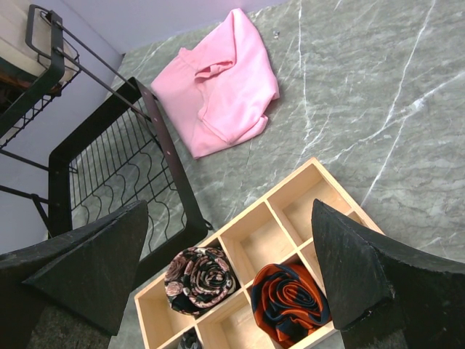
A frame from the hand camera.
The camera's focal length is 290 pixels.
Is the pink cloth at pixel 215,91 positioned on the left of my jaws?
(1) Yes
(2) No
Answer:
(1)
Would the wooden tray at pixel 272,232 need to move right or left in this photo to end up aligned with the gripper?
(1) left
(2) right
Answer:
(1)
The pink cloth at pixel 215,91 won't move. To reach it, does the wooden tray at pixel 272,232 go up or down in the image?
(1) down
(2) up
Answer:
(2)
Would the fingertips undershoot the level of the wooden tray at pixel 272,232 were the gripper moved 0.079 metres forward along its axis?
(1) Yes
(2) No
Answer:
(1)
